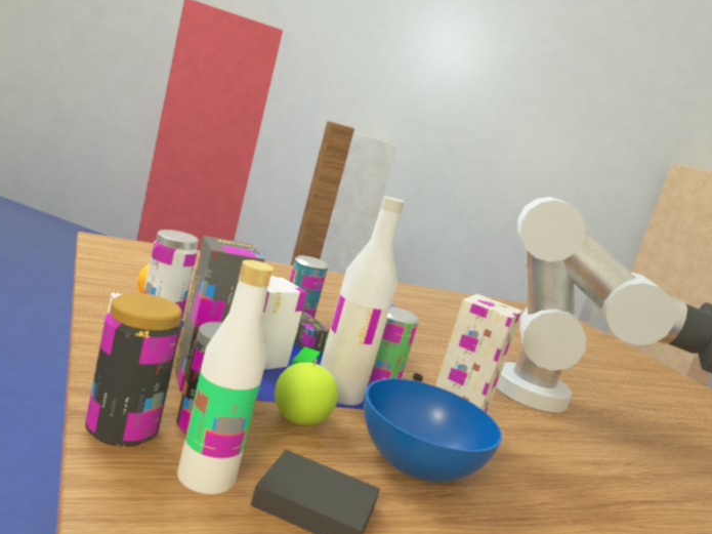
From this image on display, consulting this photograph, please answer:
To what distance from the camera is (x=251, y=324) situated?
22.49 inches

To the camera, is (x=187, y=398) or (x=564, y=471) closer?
(x=187, y=398)

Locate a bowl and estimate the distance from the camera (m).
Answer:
(430, 423), 0.827 m

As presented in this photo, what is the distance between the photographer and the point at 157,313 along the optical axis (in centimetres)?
61.0

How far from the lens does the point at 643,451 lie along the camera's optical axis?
3.329 ft

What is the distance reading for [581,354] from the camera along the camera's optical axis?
103.8cm

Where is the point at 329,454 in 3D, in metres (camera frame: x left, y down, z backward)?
(0.033, 0.227, -0.728)

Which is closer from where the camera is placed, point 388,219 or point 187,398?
point 187,398

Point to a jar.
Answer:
(133,369)

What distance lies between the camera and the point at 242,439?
1.961ft

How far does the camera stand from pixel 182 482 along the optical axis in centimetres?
59.7

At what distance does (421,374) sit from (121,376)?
59.7 cm

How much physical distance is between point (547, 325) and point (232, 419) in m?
0.646

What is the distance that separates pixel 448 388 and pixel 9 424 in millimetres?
1533

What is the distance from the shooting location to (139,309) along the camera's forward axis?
607 mm

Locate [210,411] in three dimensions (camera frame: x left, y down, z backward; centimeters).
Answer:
(14.0, 13.9, -57.4)

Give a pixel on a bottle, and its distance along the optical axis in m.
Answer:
(227, 388), 0.568 m

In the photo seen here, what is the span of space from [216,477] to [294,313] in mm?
353

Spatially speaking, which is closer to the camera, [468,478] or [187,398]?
[187,398]

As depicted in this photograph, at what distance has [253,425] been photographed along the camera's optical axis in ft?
2.438
